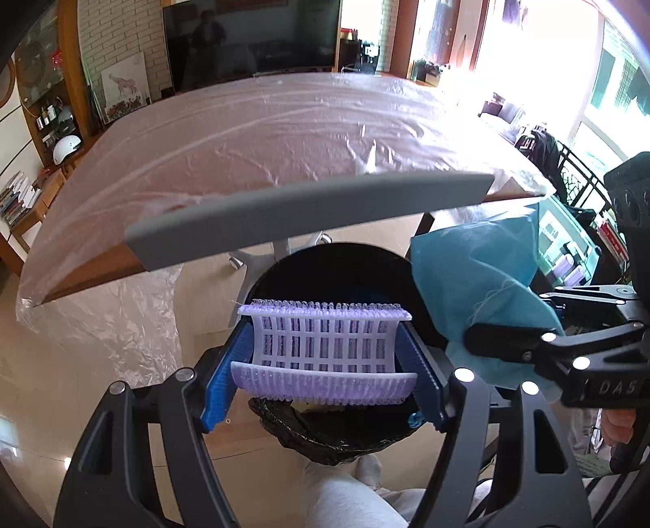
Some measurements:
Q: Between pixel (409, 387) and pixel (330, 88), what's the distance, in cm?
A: Around 39.6 cm
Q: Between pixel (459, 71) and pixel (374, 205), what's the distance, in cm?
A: Around 242.9 cm
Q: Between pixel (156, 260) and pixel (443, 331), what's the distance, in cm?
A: Around 17.1 cm
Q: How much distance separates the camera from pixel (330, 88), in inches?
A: Around 12.4 in
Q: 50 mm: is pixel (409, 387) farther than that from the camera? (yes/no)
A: Yes
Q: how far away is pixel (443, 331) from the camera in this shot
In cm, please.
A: Around 13.0 cm
